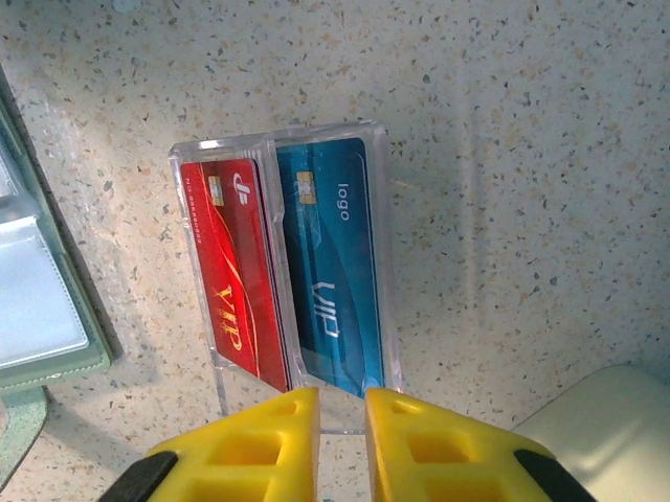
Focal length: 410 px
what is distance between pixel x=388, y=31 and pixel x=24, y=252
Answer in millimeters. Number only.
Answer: 180
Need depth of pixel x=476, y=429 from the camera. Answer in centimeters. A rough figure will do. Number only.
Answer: 7
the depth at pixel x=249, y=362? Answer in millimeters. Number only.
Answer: 165
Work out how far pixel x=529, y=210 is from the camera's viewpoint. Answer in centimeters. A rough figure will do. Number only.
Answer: 18
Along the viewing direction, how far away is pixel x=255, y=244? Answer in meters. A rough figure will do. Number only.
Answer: 0.14
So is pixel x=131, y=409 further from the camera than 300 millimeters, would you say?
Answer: no
